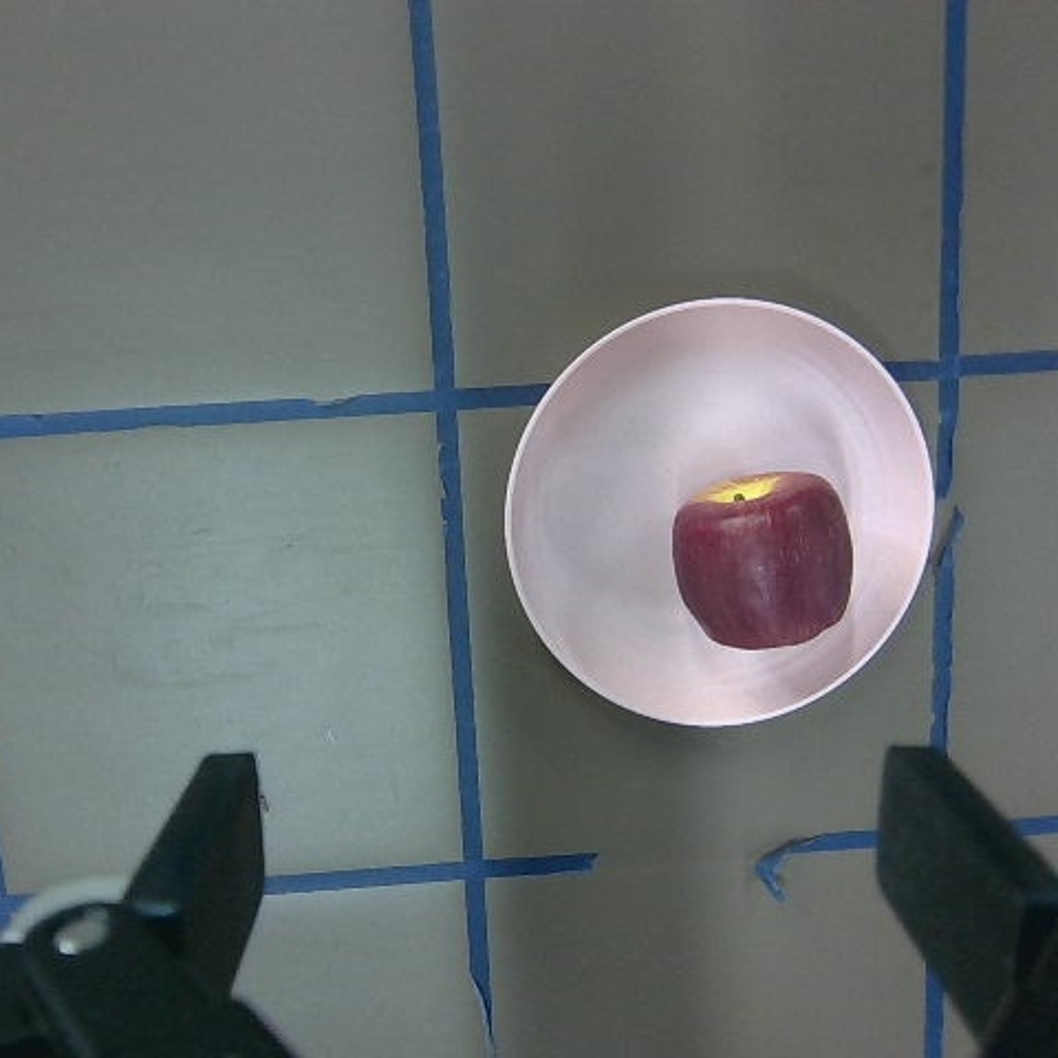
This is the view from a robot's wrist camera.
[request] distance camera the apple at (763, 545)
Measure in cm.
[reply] 42 centimetres, roughly.
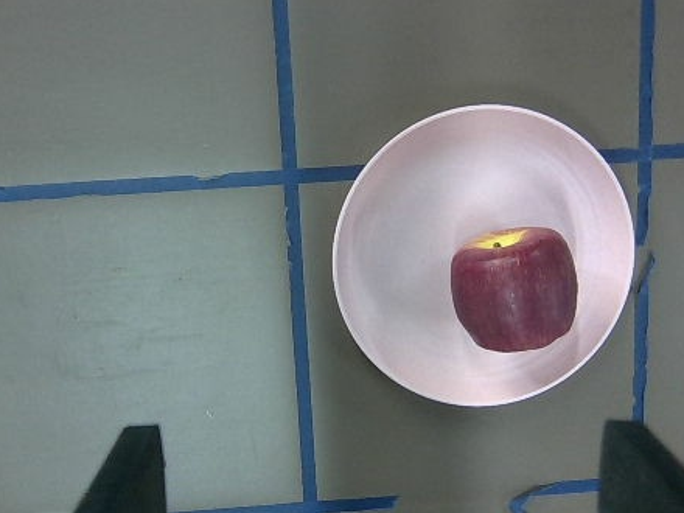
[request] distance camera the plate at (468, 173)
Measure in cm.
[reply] 48 centimetres, roughly.
